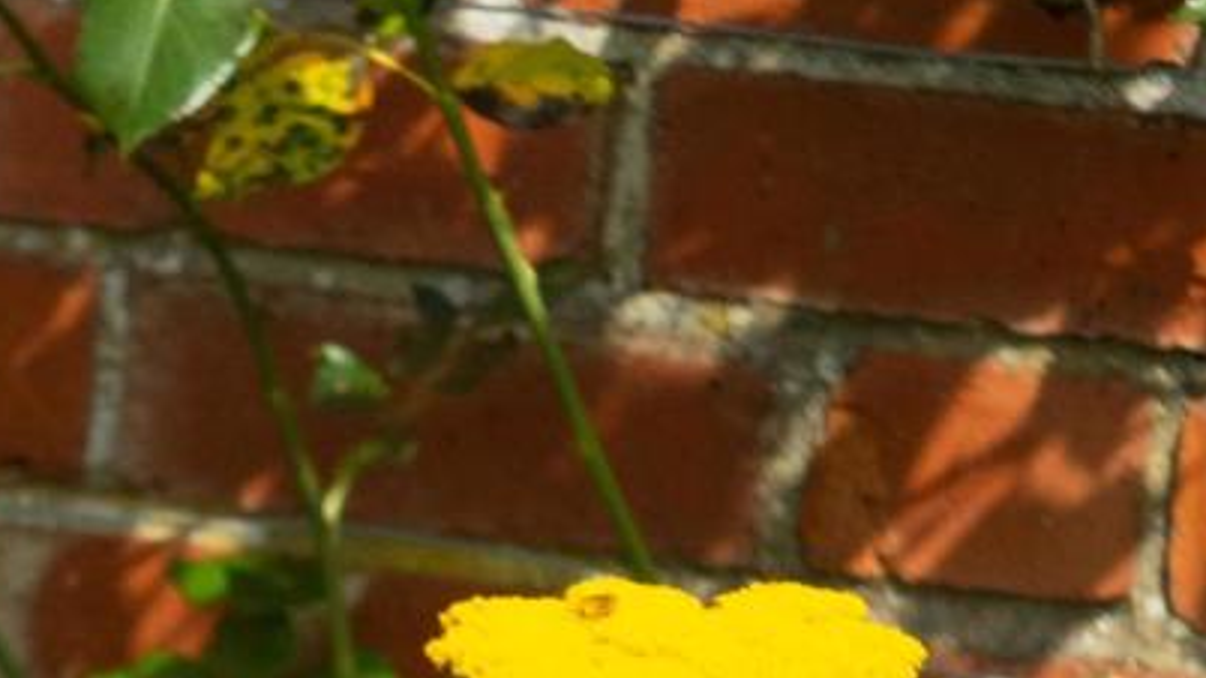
how long is the thing, the brick @ (454, 433)
0.20 m.
Looking at this photo, what's the depth of the brick @ (454, 433)?
1.89 m.
